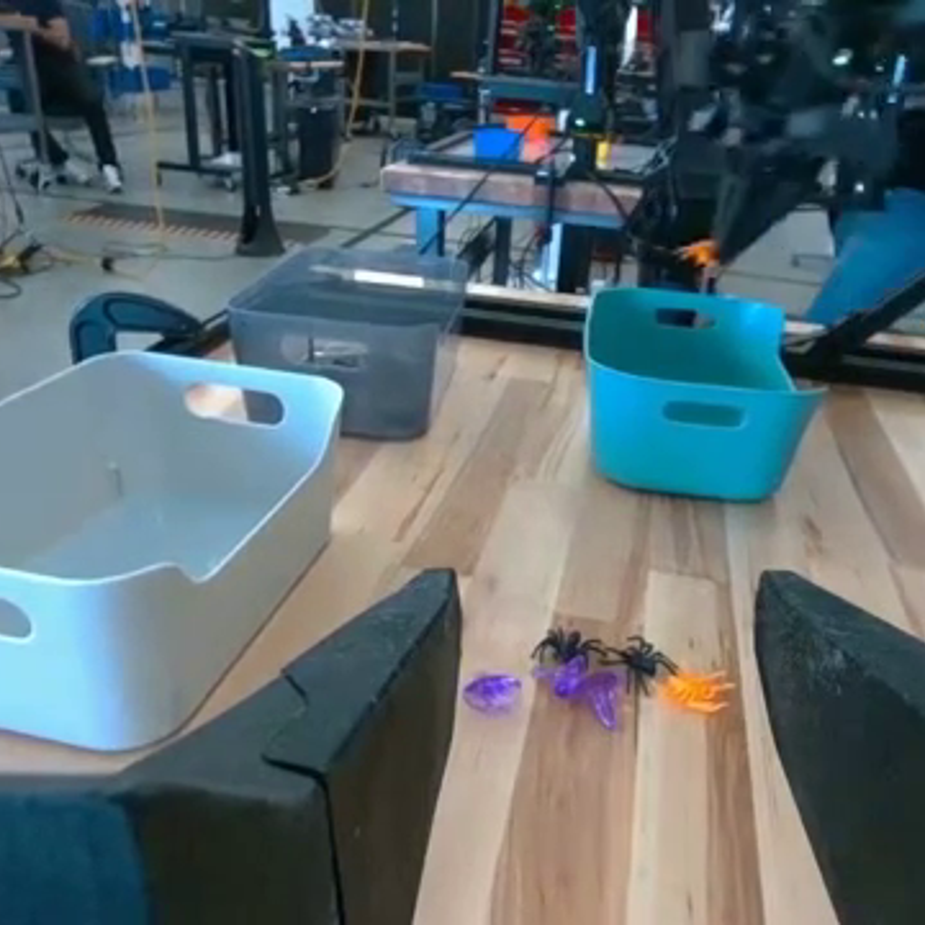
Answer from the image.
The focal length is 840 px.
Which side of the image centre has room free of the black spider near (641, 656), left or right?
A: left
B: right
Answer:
A
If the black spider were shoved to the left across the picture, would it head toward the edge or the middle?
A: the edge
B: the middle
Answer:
B
